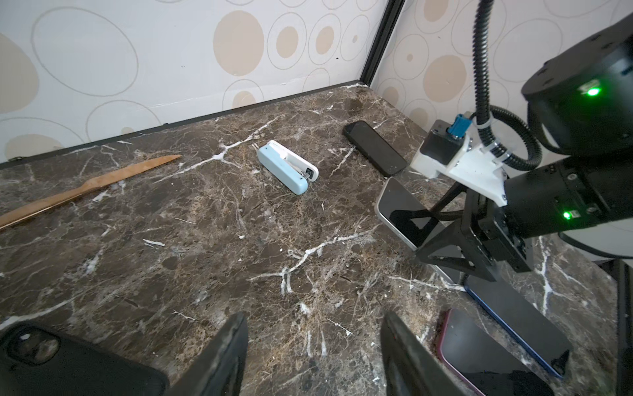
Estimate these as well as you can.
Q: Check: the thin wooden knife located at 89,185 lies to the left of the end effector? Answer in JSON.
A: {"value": true}
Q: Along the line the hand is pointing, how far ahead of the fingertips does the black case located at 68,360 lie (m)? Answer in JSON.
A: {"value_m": 0.06}
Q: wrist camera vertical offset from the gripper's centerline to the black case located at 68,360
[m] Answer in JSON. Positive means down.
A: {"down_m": 0.12}
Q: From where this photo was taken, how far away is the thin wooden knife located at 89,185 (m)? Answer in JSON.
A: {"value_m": 0.29}
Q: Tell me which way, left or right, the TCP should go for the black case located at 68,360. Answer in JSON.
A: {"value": "left"}
